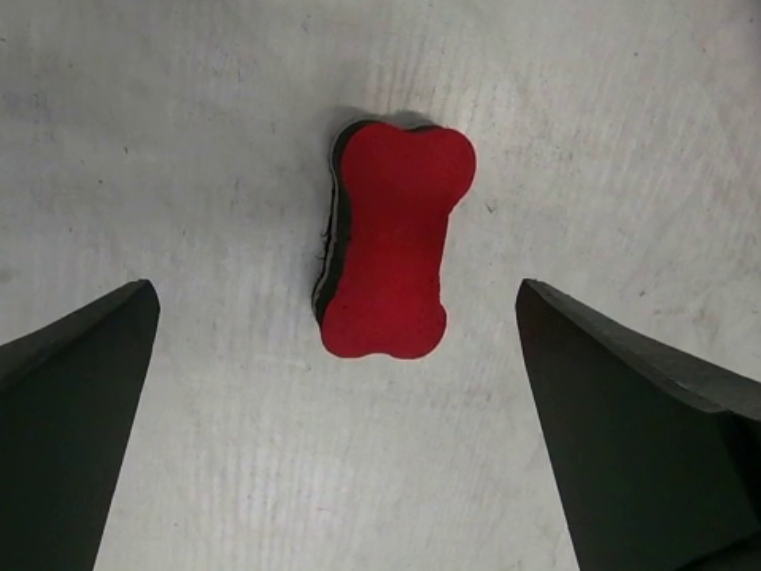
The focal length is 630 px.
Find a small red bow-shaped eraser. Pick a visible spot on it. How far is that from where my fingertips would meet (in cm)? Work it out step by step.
Where the fingertips would meet: pixel (335, 293), depth ≈ 14.9 cm
Small red bow-shaped eraser: pixel (390, 240), depth ≈ 17.5 cm
Forward = object depth - fingertip depth = 17.5 - 14.9 = 2.6 cm
Right of the fingertips ≈ 1.5 cm
Down from the fingertips ≈ -1.2 cm
Total distance = sqrt(forward^2 + right^2 + down^2) = sqrt(2.6^2 + 1.5^2 + (-1.2)^2) = 3.2 cm
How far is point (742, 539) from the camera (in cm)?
6.7
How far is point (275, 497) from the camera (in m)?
0.217
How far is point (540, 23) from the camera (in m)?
0.183
